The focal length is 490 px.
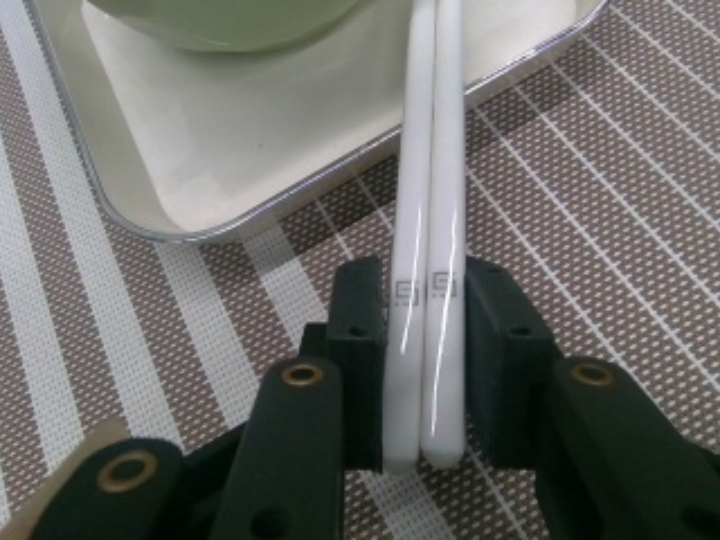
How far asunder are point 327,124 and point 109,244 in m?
0.072

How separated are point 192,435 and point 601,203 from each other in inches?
4.51

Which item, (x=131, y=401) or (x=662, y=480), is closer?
(x=662, y=480)

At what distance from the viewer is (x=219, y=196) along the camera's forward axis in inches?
5.39

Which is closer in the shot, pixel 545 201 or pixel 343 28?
pixel 545 201

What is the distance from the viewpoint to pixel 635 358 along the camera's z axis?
10.6 centimetres

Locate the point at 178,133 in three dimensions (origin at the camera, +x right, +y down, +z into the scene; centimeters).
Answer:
(-5.5, -4.1, 14.8)

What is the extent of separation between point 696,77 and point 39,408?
0.193 m

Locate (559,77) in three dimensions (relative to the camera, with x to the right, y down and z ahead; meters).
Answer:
(0.055, -0.054, 0.134)

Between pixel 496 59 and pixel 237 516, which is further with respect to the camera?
pixel 496 59

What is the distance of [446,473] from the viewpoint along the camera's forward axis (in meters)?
0.104

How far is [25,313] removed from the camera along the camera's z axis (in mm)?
139

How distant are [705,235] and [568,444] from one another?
0.260 feet

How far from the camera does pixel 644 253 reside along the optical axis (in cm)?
11.3

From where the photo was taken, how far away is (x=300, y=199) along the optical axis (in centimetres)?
12.0

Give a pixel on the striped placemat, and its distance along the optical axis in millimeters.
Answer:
(678, 169), 119 millimeters

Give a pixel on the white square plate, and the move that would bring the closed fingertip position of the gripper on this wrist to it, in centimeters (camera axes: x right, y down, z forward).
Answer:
[203,145], offset (-5.7, -4.4, 3.1)

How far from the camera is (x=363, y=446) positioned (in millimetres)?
76

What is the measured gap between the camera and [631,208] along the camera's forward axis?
0.118 meters
